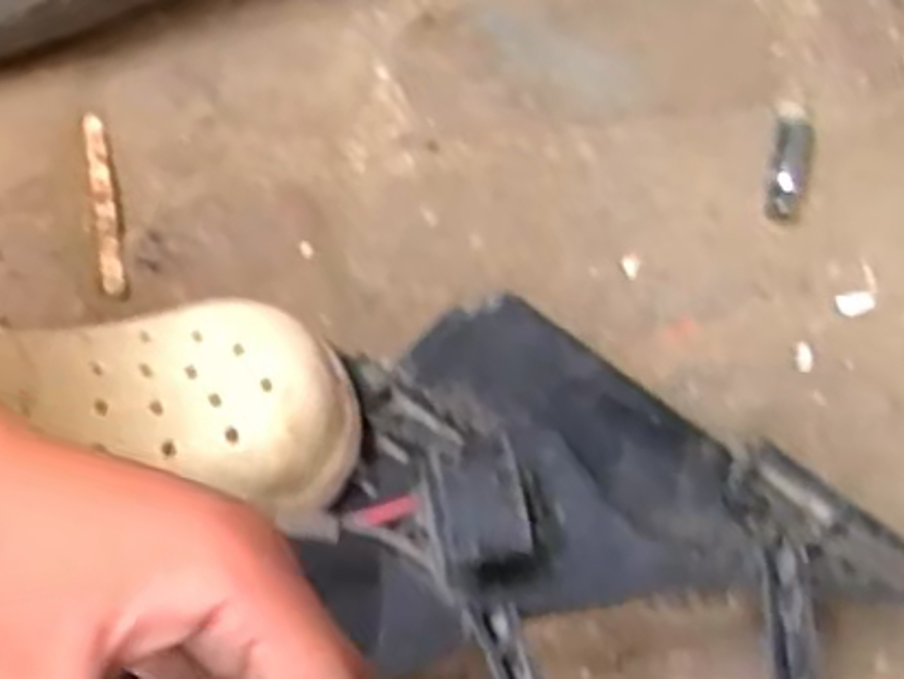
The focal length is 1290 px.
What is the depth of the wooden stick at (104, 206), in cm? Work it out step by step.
Edge pixels: (94, 113), (116, 298)
Physical size ≈ 9.2 cm
Size in the image = √((116 − 94)² + (298 − 113)²) = 186 px
Depth = focal length × physical size ÷ size in the image = 1290 × 9.2 ÷ 186 = 63.8 cm
